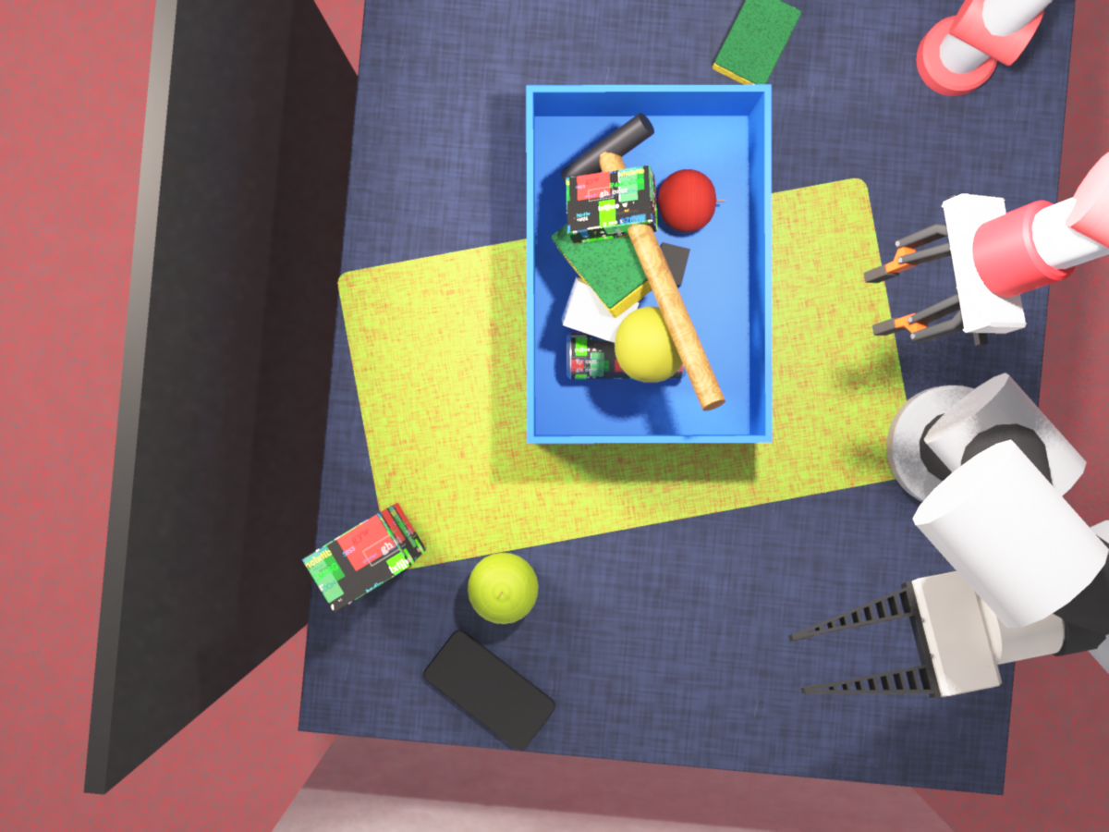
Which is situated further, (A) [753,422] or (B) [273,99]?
(B) [273,99]

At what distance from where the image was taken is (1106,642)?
49.40 inches

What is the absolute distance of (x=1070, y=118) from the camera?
240.9 centimetres

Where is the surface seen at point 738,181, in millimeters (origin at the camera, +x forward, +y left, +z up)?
(1547, -212, 269)

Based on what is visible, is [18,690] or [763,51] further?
[18,690]

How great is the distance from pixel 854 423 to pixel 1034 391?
0.693 ft

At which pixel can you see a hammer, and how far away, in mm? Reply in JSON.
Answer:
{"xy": [654, 260], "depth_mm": 1393}

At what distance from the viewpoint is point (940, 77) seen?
1515 millimetres

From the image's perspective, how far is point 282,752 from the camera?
2.408 meters

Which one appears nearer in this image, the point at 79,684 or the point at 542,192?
the point at 542,192

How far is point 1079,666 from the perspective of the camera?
240.9cm

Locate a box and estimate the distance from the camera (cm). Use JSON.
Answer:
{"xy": [610, 203], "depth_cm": 141.9}

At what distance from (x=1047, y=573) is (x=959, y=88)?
0.670 metres

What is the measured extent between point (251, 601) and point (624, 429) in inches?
25.20

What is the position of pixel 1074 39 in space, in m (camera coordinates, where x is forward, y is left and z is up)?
(2.409, -0.931, 0.674)

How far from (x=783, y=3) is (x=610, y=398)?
48.8cm

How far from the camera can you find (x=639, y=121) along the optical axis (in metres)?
1.415

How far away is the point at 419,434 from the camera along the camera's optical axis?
5.083 ft

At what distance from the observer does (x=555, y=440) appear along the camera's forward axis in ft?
4.690
